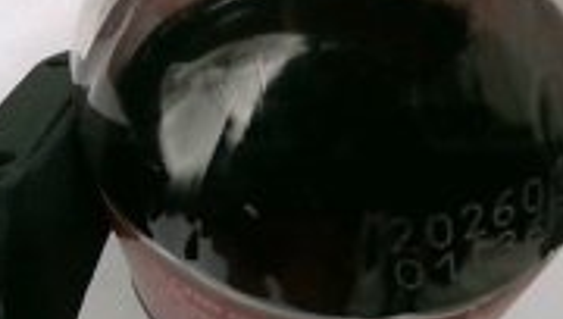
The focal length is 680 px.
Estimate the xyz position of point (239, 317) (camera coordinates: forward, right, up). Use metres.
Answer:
(0.076, -0.005, -0.017)

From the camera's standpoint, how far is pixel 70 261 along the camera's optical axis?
87 millimetres

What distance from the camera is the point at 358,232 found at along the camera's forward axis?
0.07m

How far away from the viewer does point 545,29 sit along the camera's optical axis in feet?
0.22

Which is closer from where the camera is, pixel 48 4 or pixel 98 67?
pixel 98 67

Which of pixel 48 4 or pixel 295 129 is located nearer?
pixel 295 129

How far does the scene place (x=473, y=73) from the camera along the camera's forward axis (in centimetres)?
6.5

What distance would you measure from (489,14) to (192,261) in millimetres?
39

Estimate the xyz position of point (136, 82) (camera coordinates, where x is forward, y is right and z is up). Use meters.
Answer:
(0.072, -0.016, 0.008)

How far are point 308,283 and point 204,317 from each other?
1.6 cm

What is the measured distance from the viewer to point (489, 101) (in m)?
0.07

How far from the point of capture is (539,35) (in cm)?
6.6

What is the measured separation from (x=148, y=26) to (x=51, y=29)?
18.9 centimetres

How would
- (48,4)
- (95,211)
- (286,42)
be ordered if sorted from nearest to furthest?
1. (286,42)
2. (95,211)
3. (48,4)

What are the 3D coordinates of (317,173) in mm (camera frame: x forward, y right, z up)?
(66, 3, -1)

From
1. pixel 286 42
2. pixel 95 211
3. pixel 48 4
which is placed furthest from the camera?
pixel 48 4

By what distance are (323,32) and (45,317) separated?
0.155ft

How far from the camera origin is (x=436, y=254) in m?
0.07

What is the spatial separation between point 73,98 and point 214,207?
30 millimetres

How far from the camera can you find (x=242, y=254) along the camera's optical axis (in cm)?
7.1

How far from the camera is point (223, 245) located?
0.233ft
